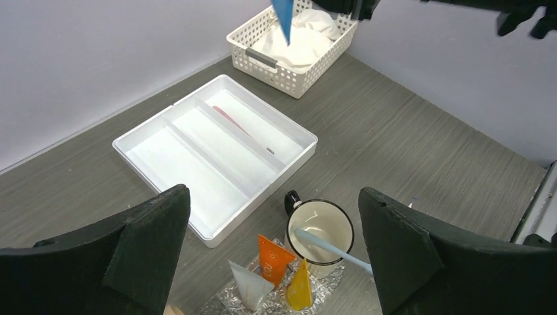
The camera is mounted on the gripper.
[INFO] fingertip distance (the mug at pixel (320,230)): 26.8 centimetres
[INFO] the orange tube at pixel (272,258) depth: 31.6 centimetres
